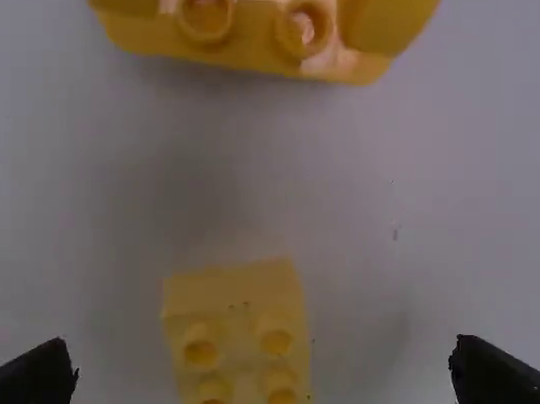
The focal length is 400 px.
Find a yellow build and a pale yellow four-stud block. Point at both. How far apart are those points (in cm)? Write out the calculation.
Yellow build: pixel (274, 35), depth ≈ 7.0 cm
Pale yellow four-stud block: pixel (239, 350), depth ≈ 8.8 cm
Gap across the image ≈ 6.2 cm
Depth gap = 8.8 - 7.0 = 1.8 cm
Distance = sqrt(gap across the image^2 + depth gap^2) = sqrt(6.2^2 + 1.8^2) = 6.5 cm
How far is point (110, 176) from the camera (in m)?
0.093
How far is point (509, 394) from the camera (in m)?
0.074
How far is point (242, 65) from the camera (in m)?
0.074
